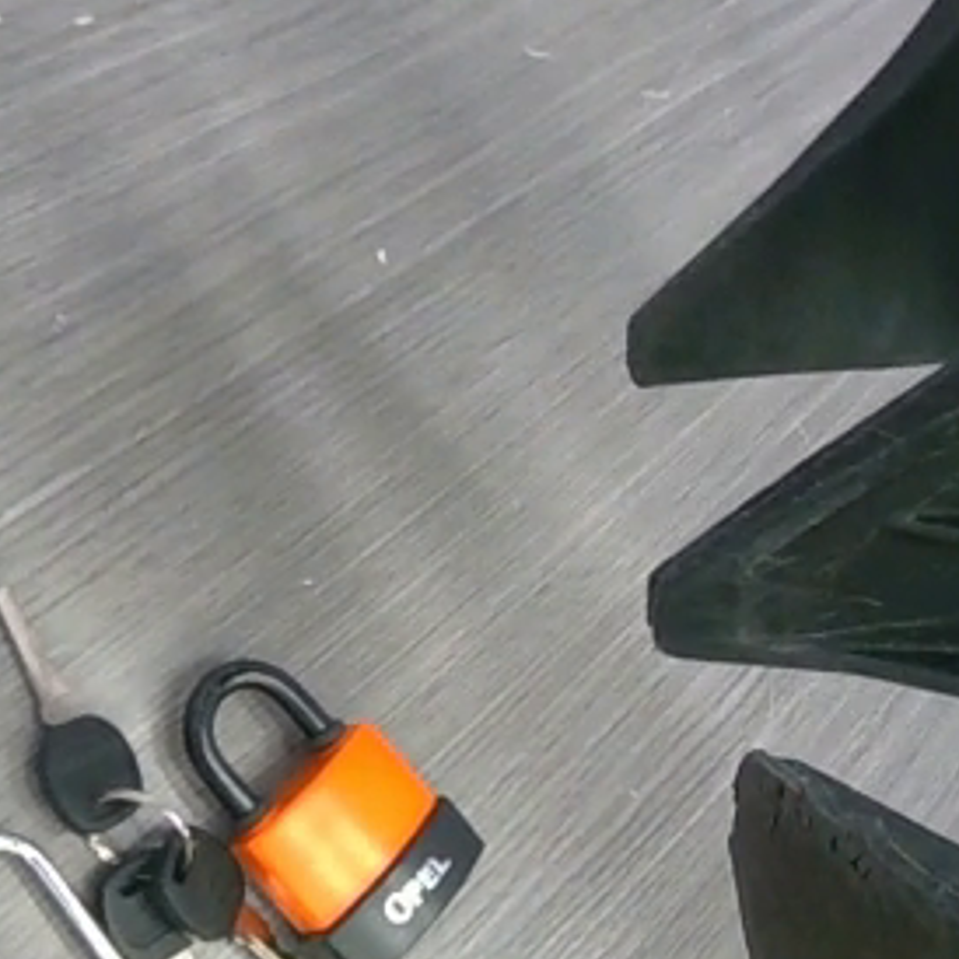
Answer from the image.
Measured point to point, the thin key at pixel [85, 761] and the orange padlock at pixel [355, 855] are 6.0cm apart.
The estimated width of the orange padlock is 4.3cm.
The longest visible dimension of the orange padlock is 7.1cm.
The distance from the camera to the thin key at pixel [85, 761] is 28.1cm.
